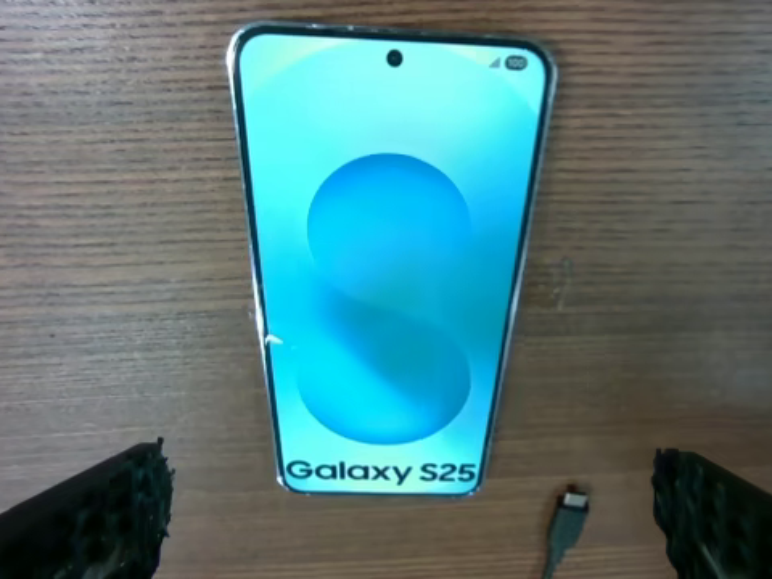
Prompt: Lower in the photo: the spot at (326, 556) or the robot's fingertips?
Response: the spot at (326, 556)

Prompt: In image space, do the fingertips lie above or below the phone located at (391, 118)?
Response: below

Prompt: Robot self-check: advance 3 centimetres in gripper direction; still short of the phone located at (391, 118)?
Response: yes

